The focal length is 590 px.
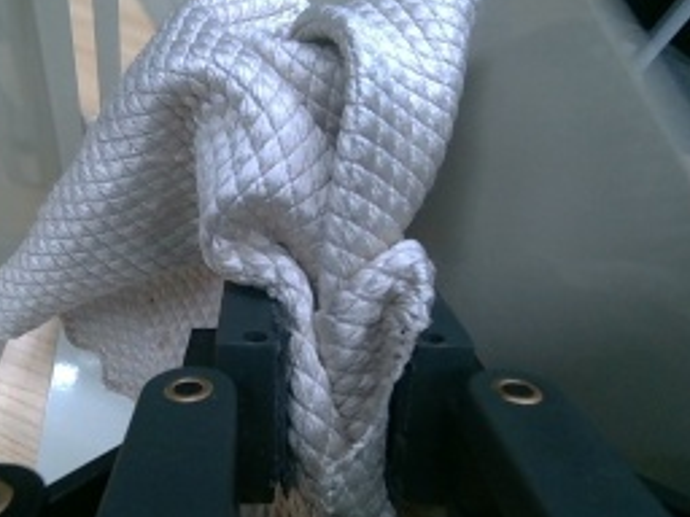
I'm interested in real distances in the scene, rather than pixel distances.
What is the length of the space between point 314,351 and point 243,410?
0.55 inches

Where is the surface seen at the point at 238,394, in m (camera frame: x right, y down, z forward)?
(-0.014, 0.018, 0.075)

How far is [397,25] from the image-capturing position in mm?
88

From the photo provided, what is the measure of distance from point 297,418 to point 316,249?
0.081 feet

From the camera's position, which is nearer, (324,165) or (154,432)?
(154,432)

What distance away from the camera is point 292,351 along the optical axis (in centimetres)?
8.4

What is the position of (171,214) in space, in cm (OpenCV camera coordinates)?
(-3.2, -0.8, 10.6)

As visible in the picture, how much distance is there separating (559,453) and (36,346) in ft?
0.63

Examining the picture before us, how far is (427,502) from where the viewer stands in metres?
0.08

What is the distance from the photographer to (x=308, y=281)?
0.09 m

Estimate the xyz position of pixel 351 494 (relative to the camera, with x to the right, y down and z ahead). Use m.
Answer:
(0.001, 0.033, 0.082)

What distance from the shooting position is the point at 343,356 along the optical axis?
8.3 centimetres

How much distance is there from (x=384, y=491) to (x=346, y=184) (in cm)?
4.5

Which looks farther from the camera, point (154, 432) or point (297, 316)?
point (297, 316)

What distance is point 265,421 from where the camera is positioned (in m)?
0.08

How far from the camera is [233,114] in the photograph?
87 millimetres

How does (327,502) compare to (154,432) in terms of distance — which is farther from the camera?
(327,502)

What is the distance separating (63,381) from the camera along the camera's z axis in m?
0.20

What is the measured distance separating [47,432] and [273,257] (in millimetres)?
144

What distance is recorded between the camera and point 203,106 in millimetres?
89

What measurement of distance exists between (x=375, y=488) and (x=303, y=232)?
3.9 cm
